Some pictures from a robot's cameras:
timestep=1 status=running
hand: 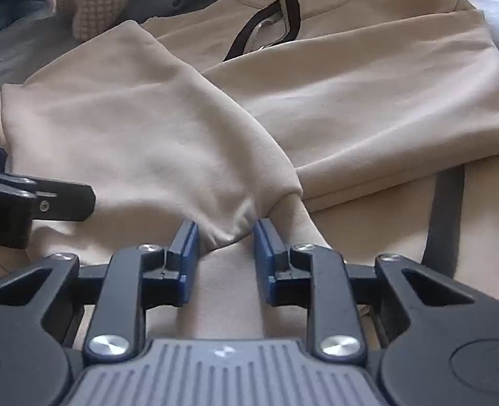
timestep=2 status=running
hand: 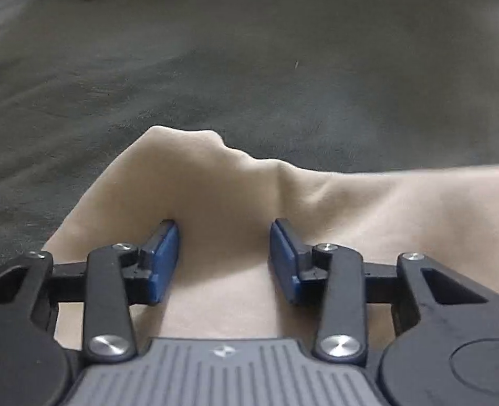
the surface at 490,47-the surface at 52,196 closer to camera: The surface at 52,196
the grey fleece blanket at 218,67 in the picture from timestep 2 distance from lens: 0.32 m
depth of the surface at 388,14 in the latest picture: 0.37 m
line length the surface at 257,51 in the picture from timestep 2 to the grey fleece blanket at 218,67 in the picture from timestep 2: 0.04 m
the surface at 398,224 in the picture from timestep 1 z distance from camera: 0.17 m
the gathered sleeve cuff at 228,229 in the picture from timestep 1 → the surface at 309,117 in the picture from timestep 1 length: 0.10 m
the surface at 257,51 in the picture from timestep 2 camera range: 0.33 m
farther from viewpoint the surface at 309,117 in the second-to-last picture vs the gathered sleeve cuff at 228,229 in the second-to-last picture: The surface at 309,117 in the second-to-last picture
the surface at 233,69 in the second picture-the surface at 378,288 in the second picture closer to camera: The surface at 378,288 in the second picture
